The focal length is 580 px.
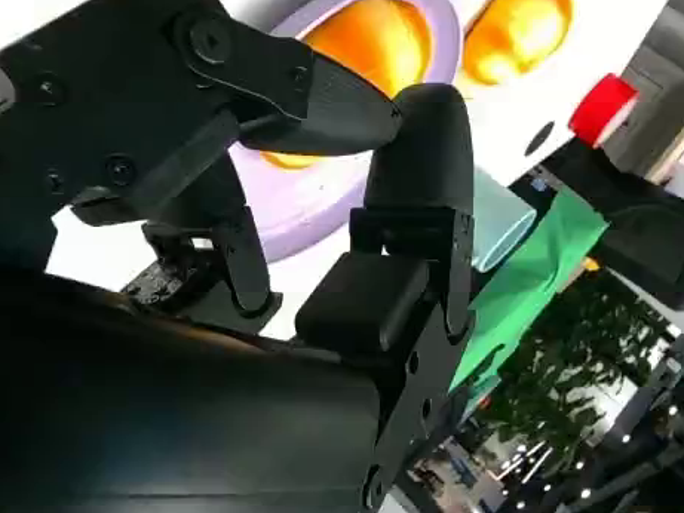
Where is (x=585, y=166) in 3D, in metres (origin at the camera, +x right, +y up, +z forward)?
(0.705, 0.261, 1.629)

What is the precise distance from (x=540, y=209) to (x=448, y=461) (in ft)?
12.009

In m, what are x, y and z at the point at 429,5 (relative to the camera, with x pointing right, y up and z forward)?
(0.048, 0.137, 0.310)

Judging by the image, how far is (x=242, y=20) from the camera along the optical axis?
0.821 feet

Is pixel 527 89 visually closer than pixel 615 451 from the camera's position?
Yes

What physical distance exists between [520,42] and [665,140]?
181.5cm

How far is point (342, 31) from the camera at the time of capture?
0.252 metres

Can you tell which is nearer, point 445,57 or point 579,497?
point 445,57

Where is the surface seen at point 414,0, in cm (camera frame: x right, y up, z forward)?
(3.8, 13.4, 29.8)

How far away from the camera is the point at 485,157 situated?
24.39 inches

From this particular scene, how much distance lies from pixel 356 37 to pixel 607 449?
504.3 centimetres

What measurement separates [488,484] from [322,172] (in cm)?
444.4

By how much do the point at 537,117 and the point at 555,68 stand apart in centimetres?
8.5

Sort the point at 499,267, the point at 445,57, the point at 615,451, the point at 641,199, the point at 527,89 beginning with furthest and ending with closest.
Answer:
the point at 615,451
the point at 641,199
the point at 499,267
the point at 527,89
the point at 445,57

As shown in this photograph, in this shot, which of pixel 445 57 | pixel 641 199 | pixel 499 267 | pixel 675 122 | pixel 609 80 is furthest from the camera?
pixel 675 122

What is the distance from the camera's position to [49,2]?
0.626 ft

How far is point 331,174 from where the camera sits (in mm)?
385

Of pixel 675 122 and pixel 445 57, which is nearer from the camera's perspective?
pixel 445 57

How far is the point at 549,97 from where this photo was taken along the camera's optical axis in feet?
2.074

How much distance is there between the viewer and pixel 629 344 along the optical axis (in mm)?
4160

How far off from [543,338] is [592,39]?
12.908ft

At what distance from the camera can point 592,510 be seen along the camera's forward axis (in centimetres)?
453.5

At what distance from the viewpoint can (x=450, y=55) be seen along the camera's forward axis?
0.353m
